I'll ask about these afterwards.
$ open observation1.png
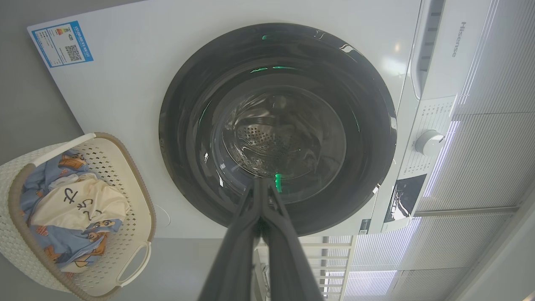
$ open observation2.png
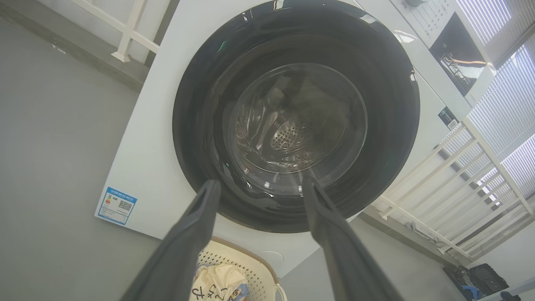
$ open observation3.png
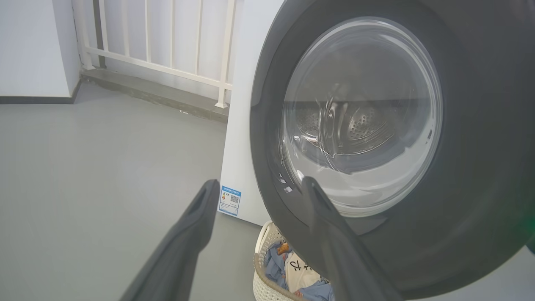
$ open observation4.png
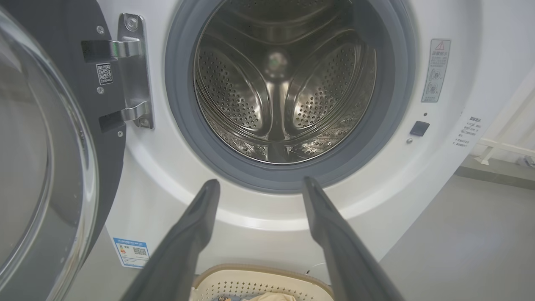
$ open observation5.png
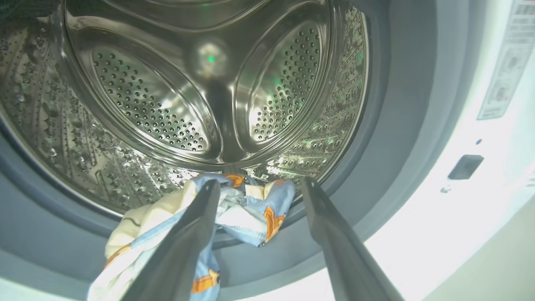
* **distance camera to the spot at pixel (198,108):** 0.447 meters
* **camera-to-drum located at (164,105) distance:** 0.434 meters
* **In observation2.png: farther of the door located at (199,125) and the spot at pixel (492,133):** The spot at pixel (492,133)
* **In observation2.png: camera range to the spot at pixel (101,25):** 1.140 meters
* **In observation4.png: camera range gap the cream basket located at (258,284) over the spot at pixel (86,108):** 0.225 meters
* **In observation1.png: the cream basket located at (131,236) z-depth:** 0.498 meters
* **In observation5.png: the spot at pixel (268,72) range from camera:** 0.436 meters
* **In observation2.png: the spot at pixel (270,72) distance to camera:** 0.388 meters
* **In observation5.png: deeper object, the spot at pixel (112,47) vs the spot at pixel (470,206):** The spot at pixel (112,47)
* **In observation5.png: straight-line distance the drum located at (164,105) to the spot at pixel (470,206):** 0.491 meters
